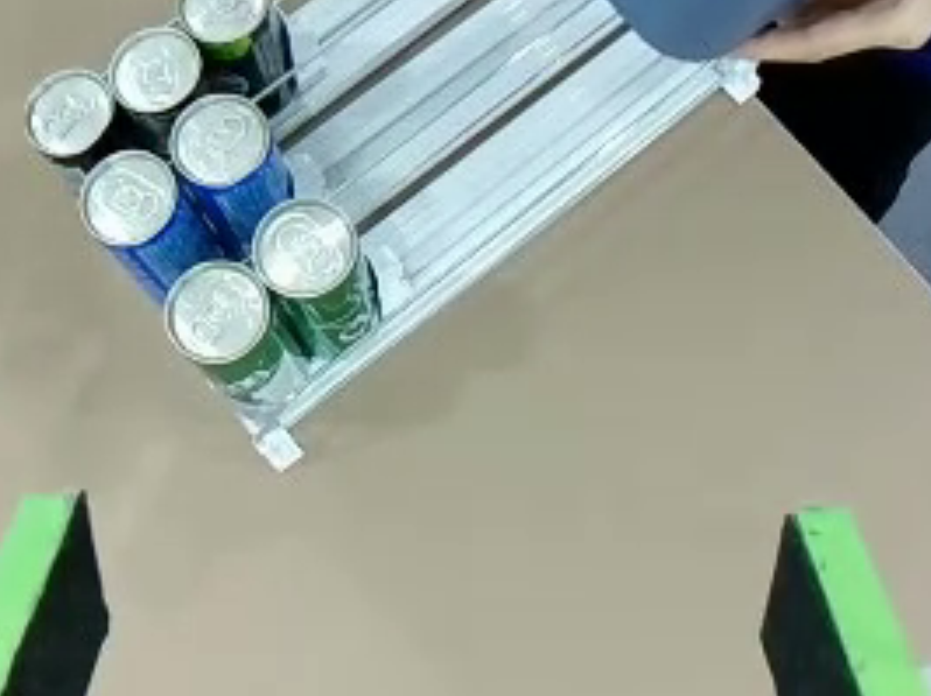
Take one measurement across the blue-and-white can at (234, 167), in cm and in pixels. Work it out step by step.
Actual size ≈ 4.8 cm
Opposite edges: (193, 194), (272, 143)
Size in pixels = √((272 − 193)² + (194 − 143)²) = 94 px
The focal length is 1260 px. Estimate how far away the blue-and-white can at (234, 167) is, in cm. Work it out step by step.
Depth = focal length × actual size ÷ size in pixels = 1260 × 4.8 ÷ 94 = 64.3 cm
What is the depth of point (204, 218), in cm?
67.8
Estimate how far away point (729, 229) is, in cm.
74.5
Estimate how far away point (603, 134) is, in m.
0.768
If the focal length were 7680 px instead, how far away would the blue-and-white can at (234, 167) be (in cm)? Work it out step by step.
Depth = focal length × actual size ÷ size in pixels = 7680 × 4.8 ÷ 94 = 392.2 cm
